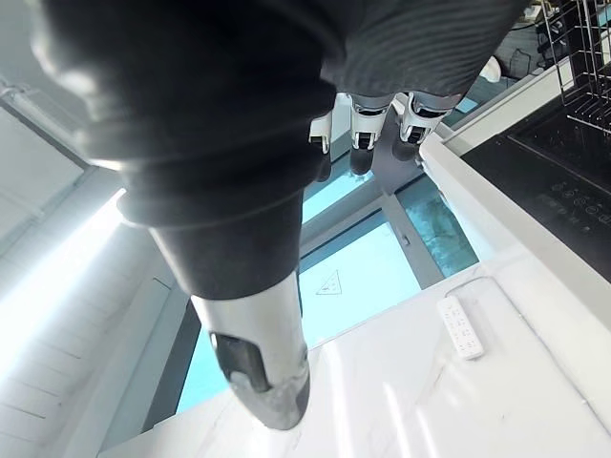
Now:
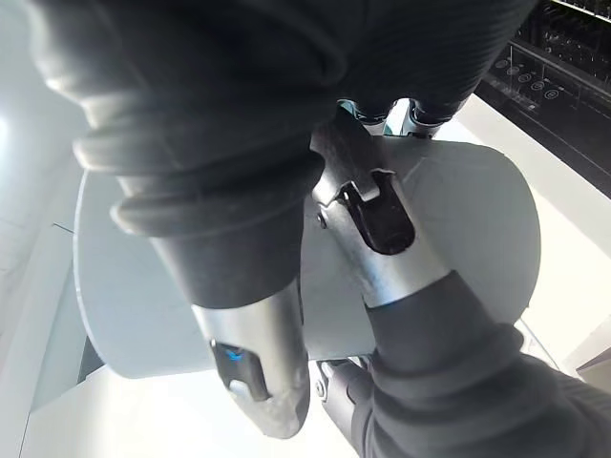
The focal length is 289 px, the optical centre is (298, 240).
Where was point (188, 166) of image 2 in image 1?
on the gripper
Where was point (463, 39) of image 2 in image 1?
on the gripper
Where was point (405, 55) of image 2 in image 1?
on the gripper
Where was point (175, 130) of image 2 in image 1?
on the gripper
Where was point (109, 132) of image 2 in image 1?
on the gripper
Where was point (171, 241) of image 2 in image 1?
on the gripper
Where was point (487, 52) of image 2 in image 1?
on the gripper
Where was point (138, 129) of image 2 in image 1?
on the gripper
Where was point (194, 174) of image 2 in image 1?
on the gripper
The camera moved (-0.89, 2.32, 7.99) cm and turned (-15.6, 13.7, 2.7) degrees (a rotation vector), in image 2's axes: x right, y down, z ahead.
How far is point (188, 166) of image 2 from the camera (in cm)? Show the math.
Match in image 1: it moves with the camera, so can't triangulate
Depth by eye ≈ 5.1 cm
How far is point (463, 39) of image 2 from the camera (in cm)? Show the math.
Match in image 1: it moves with the camera, so can't triangulate
Depth by eye ≈ 5.2 cm
